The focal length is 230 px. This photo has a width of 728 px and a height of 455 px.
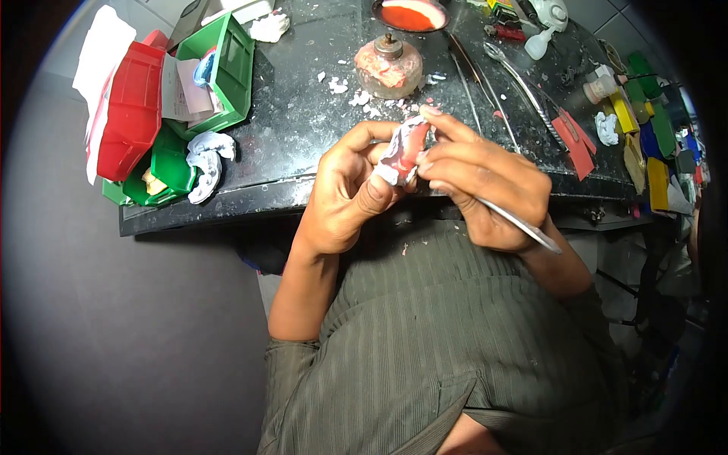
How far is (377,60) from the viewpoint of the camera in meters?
0.18

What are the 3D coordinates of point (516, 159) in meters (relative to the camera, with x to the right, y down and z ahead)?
(0.112, -0.058, 0.133)

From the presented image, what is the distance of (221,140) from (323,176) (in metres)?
0.18

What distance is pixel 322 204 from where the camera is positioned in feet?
0.62

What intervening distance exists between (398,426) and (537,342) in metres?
0.15

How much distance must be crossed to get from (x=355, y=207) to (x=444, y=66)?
0.798ft

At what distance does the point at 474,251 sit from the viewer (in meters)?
0.26

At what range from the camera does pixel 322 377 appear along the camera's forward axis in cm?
20.8

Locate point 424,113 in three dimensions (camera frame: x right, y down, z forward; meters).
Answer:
(0.049, -0.096, 0.154)

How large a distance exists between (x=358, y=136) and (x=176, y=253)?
65.8 cm

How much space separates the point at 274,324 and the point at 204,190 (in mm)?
219

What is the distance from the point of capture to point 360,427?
0.524 ft

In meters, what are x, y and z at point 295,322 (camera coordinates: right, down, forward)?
(-0.091, 0.118, 0.310)

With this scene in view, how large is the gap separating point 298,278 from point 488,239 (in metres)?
0.20

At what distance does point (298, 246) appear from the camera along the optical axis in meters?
0.23

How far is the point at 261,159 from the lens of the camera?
26.2cm

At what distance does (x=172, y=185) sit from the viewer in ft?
0.74

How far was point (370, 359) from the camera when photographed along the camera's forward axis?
0.683 ft
